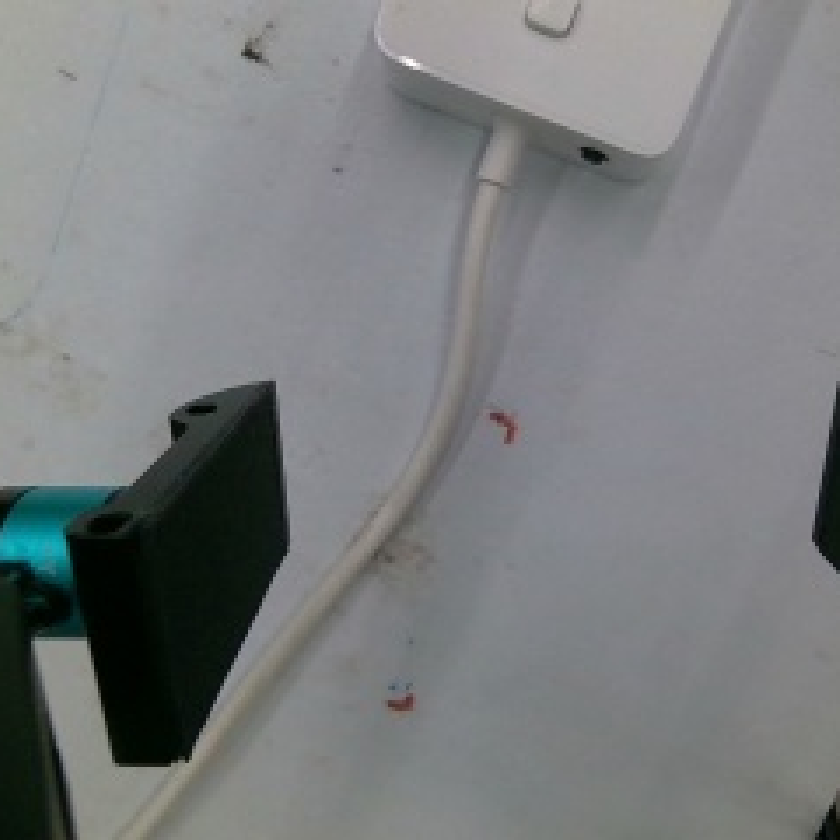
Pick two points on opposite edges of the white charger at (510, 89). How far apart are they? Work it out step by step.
True span ≈ 8.3 cm
Edges: (397, 89), (698, 89)
Span in the image = 698 - 397 = 301 px
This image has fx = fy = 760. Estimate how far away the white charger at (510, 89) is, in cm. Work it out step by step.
Distance from the camera = focal length · true span / span in the image = 760 · 8.3 / 301 = 21.0 cm
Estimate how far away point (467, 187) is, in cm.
22.9
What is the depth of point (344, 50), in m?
0.226
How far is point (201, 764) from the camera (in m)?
0.249
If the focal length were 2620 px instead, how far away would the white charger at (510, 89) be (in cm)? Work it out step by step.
Distance from the camera = focal length · true span / span in the image = 2620 · 8.3 / 301 = 72.2 cm
